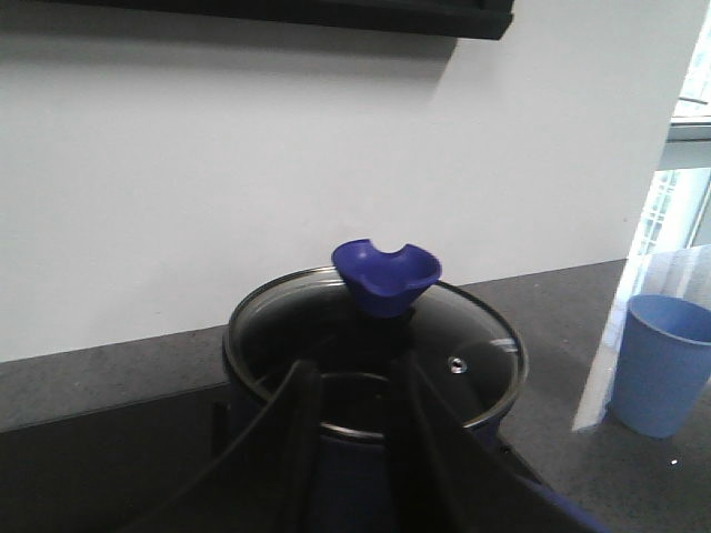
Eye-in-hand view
<question>quick check: the surface at (x=18, y=443) or the surface at (x=339, y=484) closer to cam?</question>
<answer>The surface at (x=339, y=484)</answer>
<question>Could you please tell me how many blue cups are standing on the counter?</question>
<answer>There is one blue cup on the counter.</answer>
<question>Quick one: depth of the surface at (x=50, y=140)? A rough figure will do.</question>
<answer>0.43 metres</answer>
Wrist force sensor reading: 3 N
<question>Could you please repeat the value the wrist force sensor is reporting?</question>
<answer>3 N</answer>
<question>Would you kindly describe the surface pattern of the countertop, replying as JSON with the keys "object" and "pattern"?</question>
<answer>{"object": "countertop", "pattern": "speckled"}</answer>
<question>The blue lid knob at (x=386, y=279): less than 0.18 metres from camera? Answer yes or no.</question>
<answer>No</answer>
<question>What's the distance to the surface at (x=336, y=515) from the camera position? A rough figure will do.</question>
<answer>0.27 metres</answer>
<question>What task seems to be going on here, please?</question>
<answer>Handling a pot lid</answer>
